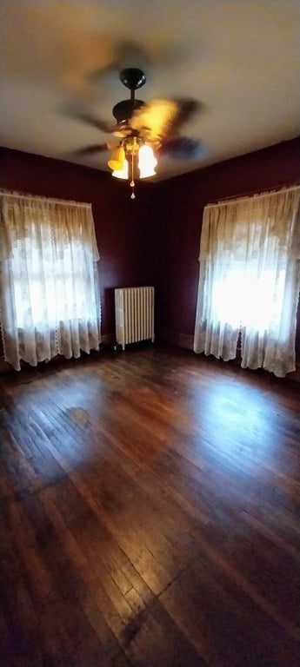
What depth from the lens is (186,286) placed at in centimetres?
423

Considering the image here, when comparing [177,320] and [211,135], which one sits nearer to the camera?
[211,135]

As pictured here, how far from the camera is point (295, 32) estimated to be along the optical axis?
151 centimetres

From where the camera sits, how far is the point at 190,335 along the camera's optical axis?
4297 millimetres

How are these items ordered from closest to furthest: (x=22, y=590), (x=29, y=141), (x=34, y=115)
(x=22, y=590) → (x=34, y=115) → (x=29, y=141)

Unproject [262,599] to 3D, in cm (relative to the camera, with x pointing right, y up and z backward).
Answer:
(44, -106, -114)

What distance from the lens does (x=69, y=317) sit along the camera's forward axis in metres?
3.69

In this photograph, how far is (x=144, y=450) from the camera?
204cm

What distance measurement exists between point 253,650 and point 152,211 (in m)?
4.64

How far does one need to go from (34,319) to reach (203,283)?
2.17 meters

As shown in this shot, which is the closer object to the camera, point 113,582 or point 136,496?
point 113,582

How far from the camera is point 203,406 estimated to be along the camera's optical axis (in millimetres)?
2658

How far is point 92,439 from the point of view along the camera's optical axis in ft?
7.06

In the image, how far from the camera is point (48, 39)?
1549mm

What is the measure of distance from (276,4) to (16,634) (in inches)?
112

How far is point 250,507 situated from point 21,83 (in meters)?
2.98

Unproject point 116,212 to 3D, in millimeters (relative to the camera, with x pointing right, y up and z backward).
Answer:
(-467, 1716, -4070)

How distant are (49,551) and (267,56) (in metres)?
2.90

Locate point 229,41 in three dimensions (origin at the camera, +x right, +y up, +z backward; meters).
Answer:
(0.43, 1.60, -1.57)

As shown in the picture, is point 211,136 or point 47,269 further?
point 47,269

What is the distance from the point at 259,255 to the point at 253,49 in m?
1.79

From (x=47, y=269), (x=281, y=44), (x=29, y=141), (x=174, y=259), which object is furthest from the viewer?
(x=174, y=259)

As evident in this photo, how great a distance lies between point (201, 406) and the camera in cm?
266
